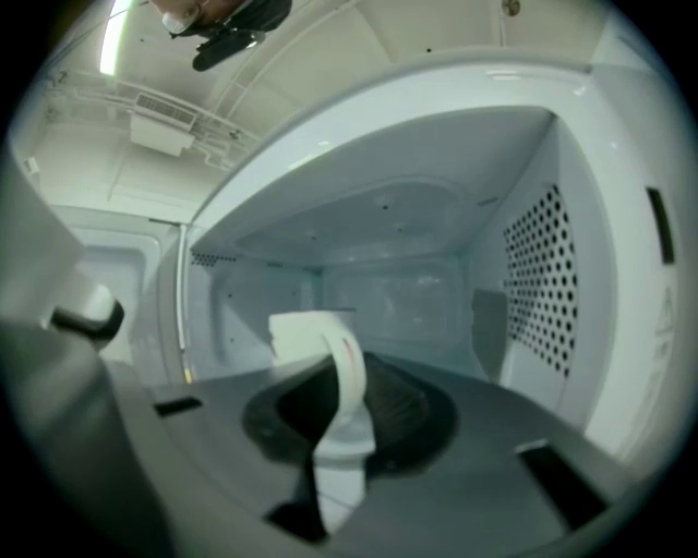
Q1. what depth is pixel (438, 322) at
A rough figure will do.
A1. about 0.25 metres

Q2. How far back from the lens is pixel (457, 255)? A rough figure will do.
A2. about 0.23 metres

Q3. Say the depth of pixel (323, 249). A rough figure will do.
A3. about 0.26 metres

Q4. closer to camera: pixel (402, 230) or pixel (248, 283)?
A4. pixel (402, 230)

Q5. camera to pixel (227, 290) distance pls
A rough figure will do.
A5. about 0.19 metres

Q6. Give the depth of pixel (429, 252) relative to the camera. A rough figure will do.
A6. about 0.24 metres

